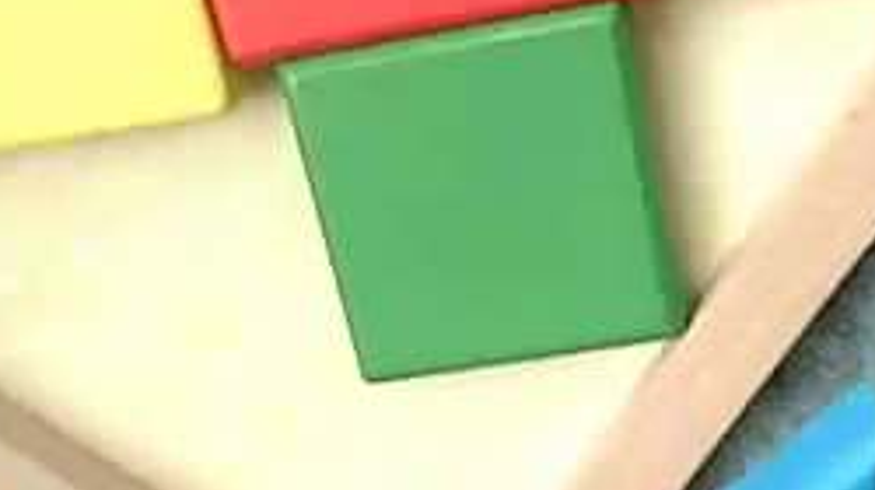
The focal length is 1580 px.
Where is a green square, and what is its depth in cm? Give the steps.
Position in the image: (481, 176)
Endpoints: (322, 232), (650, 161)
Apparent size = √((650 - 322)² + (232 - 161)²) = 336 px
True size ≈ 3.5 cm
Distance = focal length × true size / apparent size = 1580 × 3.5 / 336 = 16.5 cm
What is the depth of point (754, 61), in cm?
16.0
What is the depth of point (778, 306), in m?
0.164
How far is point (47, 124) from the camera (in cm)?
16.1
